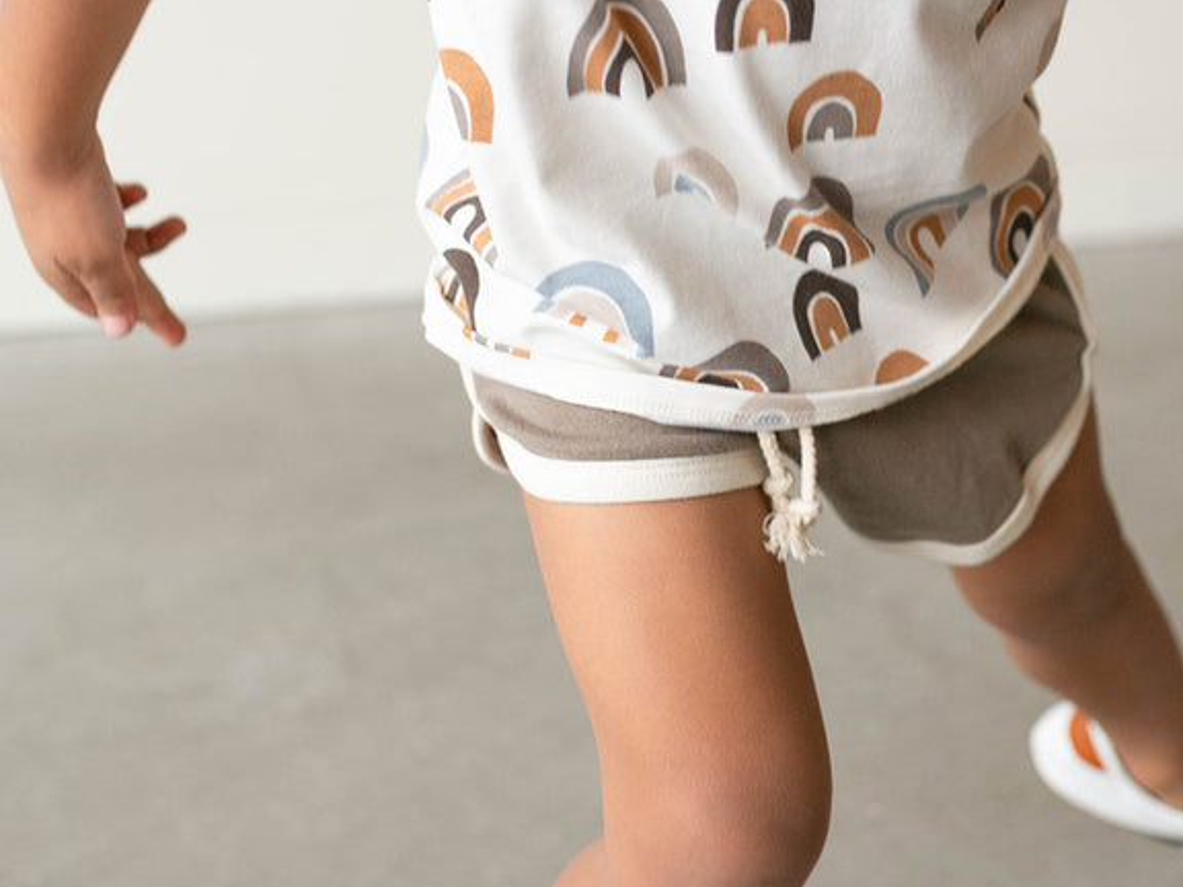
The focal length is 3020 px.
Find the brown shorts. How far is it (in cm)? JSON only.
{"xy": [861, 463], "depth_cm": 105.3}
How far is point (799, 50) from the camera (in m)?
0.962
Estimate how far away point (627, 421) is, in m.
1.007
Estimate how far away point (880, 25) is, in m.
0.964
